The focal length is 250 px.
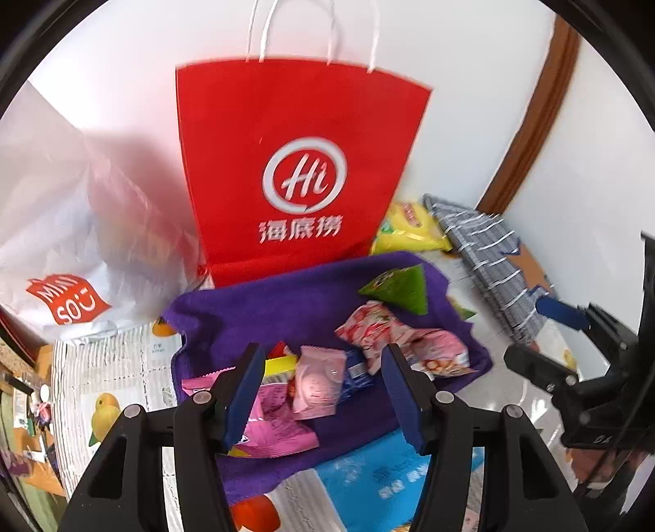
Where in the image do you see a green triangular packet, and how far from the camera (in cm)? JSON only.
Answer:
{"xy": [399, 287], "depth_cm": 31.2}

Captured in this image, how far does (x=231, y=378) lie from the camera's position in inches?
3.47

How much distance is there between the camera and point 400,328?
27.5 cm

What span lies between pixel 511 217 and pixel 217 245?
701 mm

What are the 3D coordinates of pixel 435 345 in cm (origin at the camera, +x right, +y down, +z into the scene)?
(12.4, 6.7, 25.3)

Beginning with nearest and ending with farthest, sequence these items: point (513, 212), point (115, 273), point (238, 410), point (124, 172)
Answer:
1. point (238, 410)
2. point (115, 273)
3. point (124, 172)
4. point (513, 212)

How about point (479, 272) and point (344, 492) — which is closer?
point (344, 492)

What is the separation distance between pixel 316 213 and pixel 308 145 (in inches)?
3.24

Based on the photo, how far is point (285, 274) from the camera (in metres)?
0.30

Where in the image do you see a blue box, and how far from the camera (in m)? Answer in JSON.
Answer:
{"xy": [381, 479], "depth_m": 0.154}

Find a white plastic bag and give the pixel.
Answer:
(70, 229)

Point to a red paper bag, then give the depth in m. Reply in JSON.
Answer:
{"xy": [295, 172], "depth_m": 0.220}

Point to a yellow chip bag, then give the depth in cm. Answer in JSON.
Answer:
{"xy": [409, 229], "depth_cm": 39.6}

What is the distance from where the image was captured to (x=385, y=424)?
0.22 metres

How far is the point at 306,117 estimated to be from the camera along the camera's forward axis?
0.18m

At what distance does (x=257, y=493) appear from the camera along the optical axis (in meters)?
0.17

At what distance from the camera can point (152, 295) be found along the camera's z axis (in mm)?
230

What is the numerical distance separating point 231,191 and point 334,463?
0.25 m

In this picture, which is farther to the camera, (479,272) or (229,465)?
(479,272)

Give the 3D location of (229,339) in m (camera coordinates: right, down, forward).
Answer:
(-0.109, 0.063, 0.272)

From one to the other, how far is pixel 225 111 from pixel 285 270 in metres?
0.21

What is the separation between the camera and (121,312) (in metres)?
0.21

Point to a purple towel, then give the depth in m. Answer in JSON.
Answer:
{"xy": [266, 311], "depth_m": 0.302}
